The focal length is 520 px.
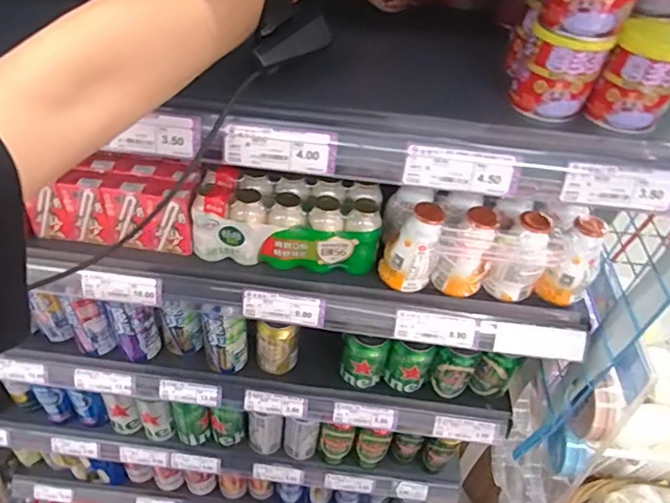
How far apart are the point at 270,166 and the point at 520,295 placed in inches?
13.25

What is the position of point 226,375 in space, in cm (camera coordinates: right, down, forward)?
(-16.9, 19.3, 78.8)

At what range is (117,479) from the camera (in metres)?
1.156

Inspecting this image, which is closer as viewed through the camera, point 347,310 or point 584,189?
point 584,189

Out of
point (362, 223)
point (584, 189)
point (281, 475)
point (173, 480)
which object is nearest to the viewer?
point (584, 189)

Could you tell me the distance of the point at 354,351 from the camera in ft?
2.472

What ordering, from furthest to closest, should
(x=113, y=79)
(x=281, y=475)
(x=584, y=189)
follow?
(x=281, y=475) > (x=584, y=189) > (x=113, y=79)

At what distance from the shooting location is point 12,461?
118.5cm

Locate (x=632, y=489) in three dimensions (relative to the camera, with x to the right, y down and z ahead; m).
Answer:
(0.599, 0.484, 1.086)

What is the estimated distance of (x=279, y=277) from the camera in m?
0.622

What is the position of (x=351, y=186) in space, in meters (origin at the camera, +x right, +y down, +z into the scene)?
(0.019, -0.077, 0.630)

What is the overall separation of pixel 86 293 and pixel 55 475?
804 millimetres

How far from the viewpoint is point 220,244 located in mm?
602

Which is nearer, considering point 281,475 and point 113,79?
point 113,79

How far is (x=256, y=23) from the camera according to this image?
41.3 cm

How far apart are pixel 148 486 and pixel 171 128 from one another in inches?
39.74

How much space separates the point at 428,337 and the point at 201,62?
0.397m

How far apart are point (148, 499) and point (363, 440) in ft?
1.972

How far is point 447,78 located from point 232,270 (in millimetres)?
334

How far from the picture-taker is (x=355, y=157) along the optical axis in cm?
46.7

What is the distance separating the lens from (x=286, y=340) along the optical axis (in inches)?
29.71

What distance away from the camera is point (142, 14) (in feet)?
1.103

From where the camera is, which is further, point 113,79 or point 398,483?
point 398,483
